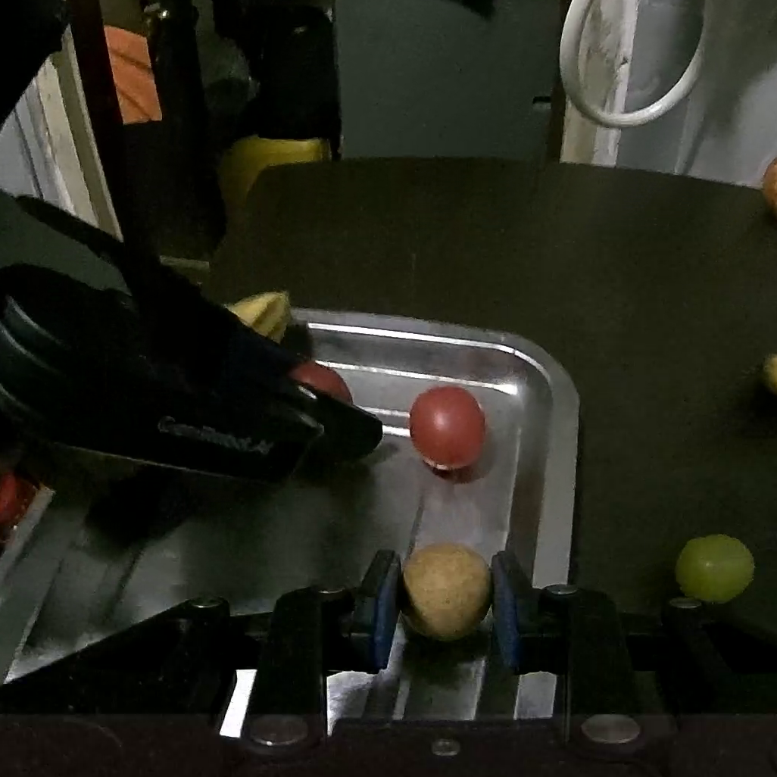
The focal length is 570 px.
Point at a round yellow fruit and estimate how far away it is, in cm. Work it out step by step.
Pixel: (445, 579)
Edge pixels: (447, 544), (447, 640)
Size in pixels = 640 - 544 = 96 px
True size ≈ 2.4 cm
Distance = focal length · true size / size in pixels = 570 · 2.4 / 96 = 14.2 cm
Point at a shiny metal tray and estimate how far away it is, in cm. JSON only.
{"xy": [67, 583], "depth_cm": 18.1}
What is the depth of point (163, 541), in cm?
19.8
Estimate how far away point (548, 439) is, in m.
0.215
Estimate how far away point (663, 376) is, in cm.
26.3
